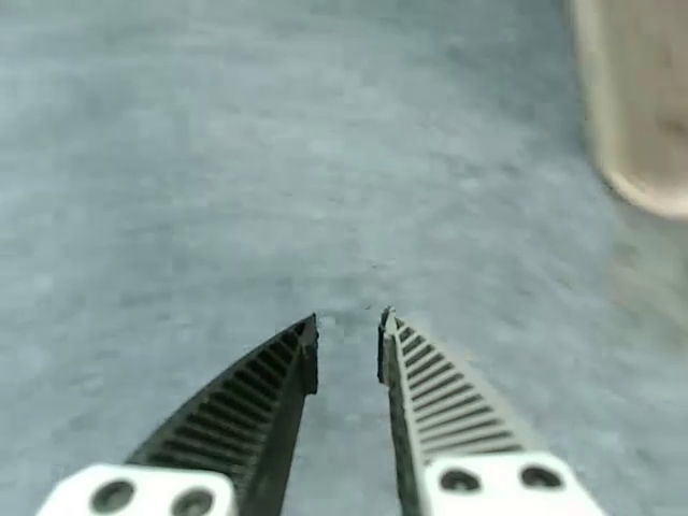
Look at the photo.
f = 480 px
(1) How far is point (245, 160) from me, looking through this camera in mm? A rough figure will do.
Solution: It's roughly 150 millimeters from the lens.
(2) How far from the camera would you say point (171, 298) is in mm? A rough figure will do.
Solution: About 150 millimeters.
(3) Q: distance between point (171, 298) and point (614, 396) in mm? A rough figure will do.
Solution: About 127 millimeters apart.
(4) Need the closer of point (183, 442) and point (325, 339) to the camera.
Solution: The nearer one is point (183, 442).
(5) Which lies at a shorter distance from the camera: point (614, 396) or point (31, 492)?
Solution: point (614, 396)
